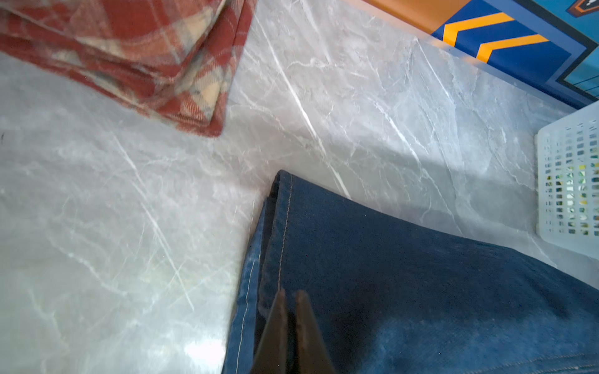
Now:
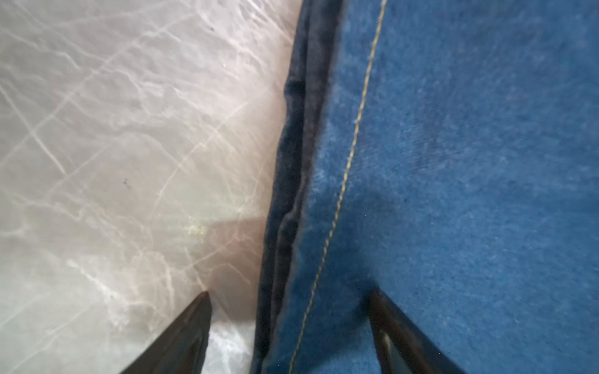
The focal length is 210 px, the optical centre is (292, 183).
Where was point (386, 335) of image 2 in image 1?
on the gripper
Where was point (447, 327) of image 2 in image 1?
out of view
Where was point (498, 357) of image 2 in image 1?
out of view
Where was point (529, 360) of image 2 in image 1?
out of view
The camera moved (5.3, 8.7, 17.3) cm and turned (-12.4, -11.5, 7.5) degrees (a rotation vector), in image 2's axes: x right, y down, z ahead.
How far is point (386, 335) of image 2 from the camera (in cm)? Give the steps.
Match in image 1: it moves with the camera, so can't triangulate
Depth by eye ≈ 8.2 cm
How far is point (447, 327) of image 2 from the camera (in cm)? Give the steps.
Match in image 1: out of view, so can't triangulate
Depth by eye ≈ 10.0 cm
